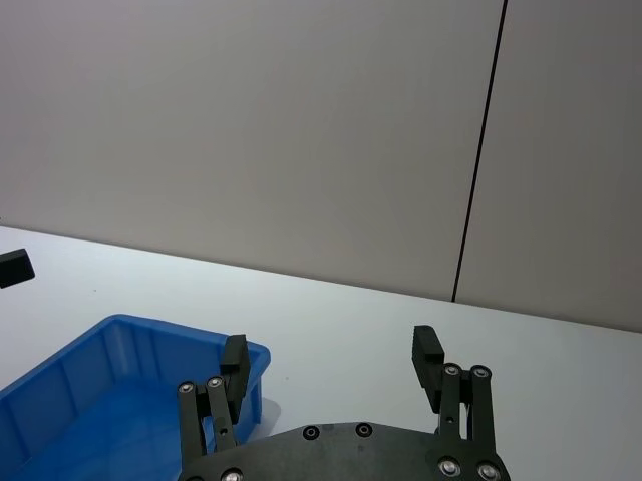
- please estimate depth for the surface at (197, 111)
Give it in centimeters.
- Roughly 59.4cm.
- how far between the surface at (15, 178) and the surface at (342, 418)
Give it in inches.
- About 30.6in, straight-line.
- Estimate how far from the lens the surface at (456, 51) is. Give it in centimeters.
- It's 46.1cm away.
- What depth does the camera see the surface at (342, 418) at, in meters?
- The surface at (342, 418) sits about 0.377m away.
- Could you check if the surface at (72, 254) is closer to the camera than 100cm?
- yes
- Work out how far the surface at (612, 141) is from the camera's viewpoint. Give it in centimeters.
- I'd say 44.3cm.
